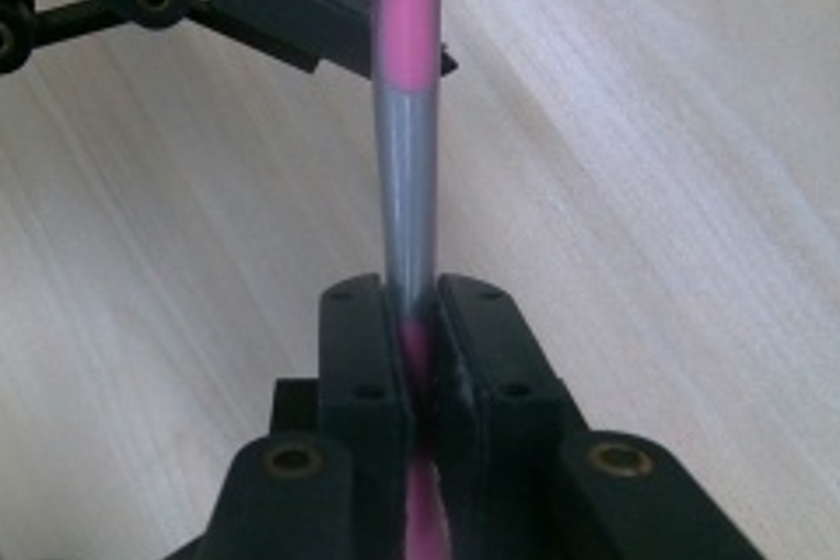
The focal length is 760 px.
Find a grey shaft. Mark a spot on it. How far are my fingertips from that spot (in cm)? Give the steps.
Where the fingertips would meet: at (402, 337), depth: about 11.2 cm
Grey shaft: at (400, 110), depth: about 8.4 cm
Ahead = object depth - fingertip depth = 8.4 - 11.2 = -2.8 cm
Right of the fingertips: about -0.2 cm
Down from the fingertips: about -2.7 cm
Straight-line distance = sqrt(ahead^2 + right^2 + down^2) = sqrt((-2.8)^2 + (-0.2)^2 + (-2.7)^2) = 3.9 cm
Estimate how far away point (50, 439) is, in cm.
22.1
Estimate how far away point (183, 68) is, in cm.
21.3
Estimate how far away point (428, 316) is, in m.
0.091
